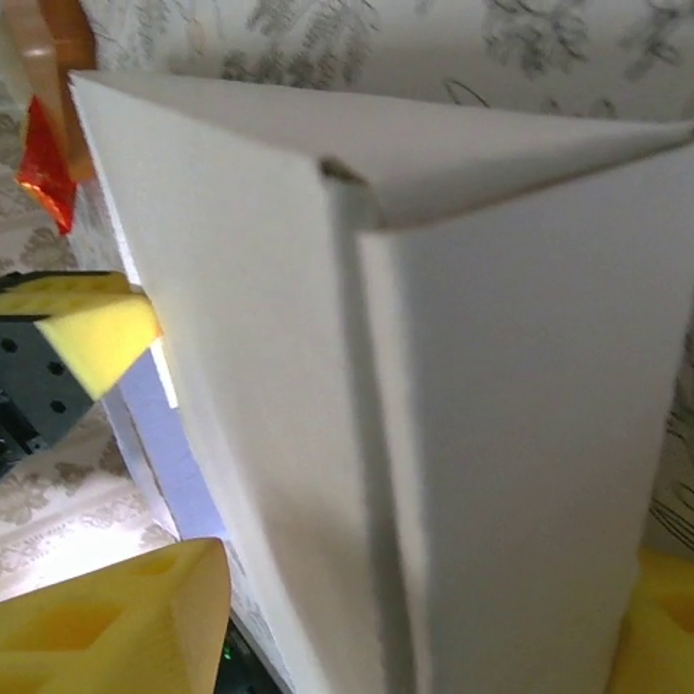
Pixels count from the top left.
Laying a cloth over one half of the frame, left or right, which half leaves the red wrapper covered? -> left
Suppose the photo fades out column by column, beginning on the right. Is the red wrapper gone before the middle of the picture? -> no
